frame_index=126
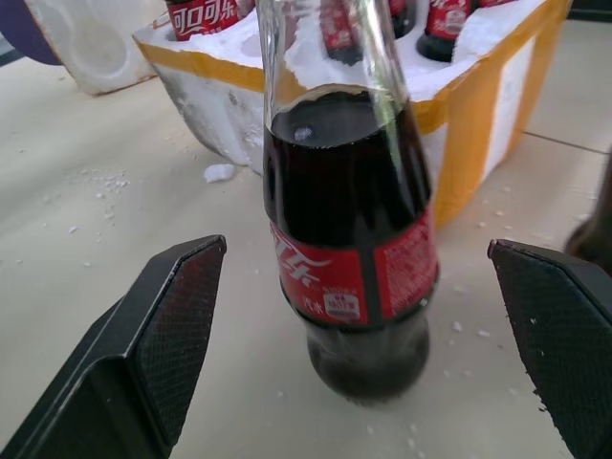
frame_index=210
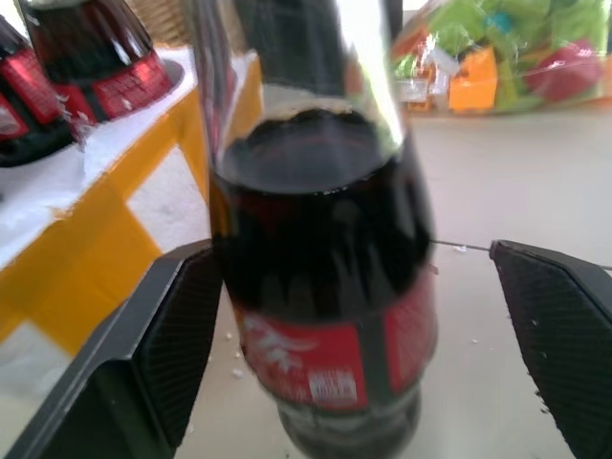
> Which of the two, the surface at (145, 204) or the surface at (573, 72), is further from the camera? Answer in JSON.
{"result": "surface at (573, 72)"}
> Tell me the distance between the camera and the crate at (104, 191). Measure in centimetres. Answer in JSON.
{"result_cm": 12.3}
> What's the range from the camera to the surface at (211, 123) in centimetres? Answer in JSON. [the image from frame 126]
{"result_cm": 27.7}
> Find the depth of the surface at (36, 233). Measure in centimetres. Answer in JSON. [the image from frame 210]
{"result_cm": 10.4}
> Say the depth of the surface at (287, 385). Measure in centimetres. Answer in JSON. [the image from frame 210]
{"result_cm": 8.9}
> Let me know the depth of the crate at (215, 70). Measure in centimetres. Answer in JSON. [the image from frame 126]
{"result_cm": 22.4}
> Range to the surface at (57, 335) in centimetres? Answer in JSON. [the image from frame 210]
{"result_cm": 11.6}
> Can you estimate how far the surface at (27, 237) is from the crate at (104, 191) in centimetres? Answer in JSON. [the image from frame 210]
{"result_cm": 2.7}
